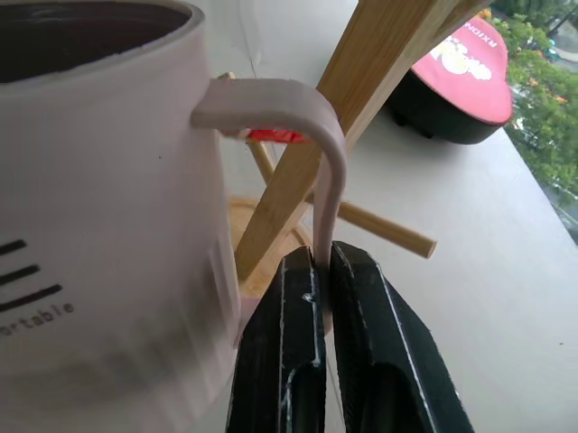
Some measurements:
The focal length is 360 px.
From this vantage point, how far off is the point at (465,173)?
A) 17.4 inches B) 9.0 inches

A

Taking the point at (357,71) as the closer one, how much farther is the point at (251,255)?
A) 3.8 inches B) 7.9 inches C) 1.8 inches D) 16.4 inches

A

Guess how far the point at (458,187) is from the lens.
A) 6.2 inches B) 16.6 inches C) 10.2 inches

B

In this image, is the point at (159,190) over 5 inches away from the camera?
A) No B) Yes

A

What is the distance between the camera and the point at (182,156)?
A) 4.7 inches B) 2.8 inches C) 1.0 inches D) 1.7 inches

B

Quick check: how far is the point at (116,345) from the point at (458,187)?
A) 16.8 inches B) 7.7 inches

A

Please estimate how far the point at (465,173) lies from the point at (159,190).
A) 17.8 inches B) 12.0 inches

A

